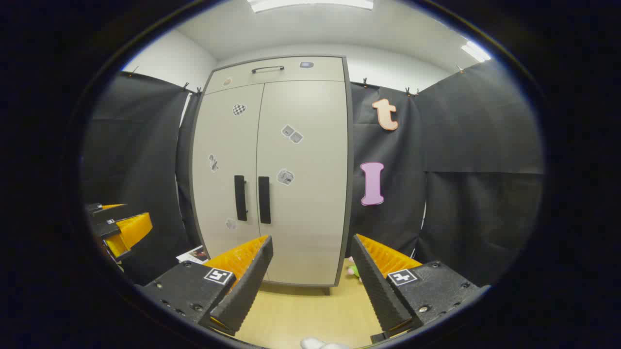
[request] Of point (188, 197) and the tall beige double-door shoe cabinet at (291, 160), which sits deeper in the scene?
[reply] point (188, 197)
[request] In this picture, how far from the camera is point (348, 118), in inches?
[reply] 13.8
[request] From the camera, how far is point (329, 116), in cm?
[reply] 35.6
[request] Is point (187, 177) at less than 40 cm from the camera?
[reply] No
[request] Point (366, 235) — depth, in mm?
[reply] 901
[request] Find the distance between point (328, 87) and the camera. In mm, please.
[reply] 341
